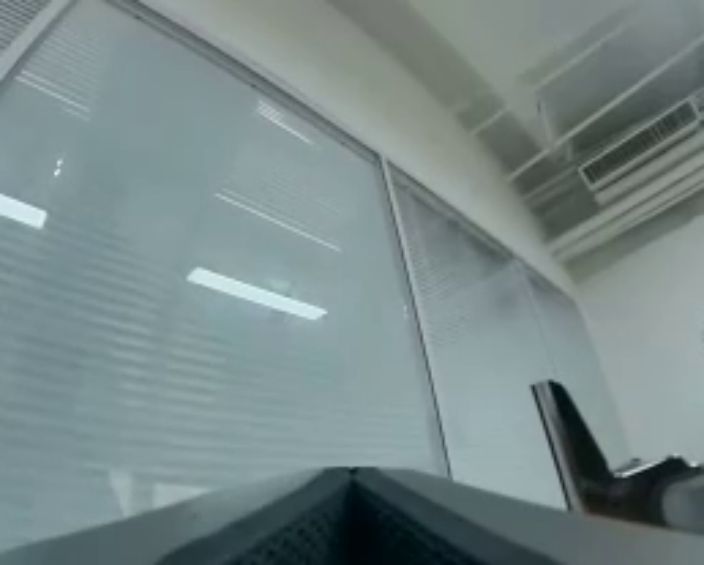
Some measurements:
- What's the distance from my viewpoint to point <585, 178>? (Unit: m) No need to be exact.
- 3.18 metres, roughly.
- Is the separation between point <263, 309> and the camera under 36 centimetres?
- no
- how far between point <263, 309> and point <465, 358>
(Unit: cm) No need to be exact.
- About 77 centimetres, straight-line.
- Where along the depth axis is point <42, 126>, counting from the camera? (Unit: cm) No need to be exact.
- Roughly 62 centimetres from the viewpoint.
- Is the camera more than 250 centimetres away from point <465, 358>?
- no
